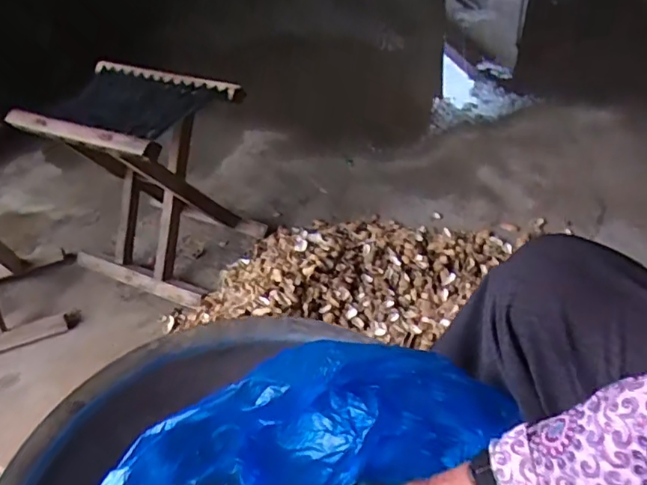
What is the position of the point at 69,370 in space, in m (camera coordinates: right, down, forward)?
(-0.407, 0.206, 0.899)

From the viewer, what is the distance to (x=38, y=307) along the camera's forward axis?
100.9 centimetres

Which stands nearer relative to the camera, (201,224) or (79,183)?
(201,224)

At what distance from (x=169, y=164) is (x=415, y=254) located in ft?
1.549

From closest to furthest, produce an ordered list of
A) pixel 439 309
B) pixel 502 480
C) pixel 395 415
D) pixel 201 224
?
pixel 502 480, pixel 395 415, pixel 439 309, pixel 201 224

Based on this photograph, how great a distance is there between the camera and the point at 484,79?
1.175m

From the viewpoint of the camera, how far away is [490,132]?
1.148 m

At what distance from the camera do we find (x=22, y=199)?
1.246 m

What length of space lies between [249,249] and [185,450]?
2.200ft

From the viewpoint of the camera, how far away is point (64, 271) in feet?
3.460

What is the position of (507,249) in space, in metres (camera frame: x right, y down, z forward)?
(0.315, 0.012, 0.957)

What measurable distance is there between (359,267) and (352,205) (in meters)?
0.197

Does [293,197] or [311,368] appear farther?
[293,197]

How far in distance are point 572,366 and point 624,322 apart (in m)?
0.046

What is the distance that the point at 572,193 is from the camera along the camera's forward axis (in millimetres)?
1043

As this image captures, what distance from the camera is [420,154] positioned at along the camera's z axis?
1.164m

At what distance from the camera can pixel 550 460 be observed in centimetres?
37.2

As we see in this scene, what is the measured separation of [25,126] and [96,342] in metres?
0.364

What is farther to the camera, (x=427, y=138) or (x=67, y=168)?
(x=67, y=168)

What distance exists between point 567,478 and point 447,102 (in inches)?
38.28

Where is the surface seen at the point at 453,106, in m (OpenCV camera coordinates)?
(0.280, -0.293, 1.207)

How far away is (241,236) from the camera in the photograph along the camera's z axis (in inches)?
42.84

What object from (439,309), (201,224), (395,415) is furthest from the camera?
(201,224)
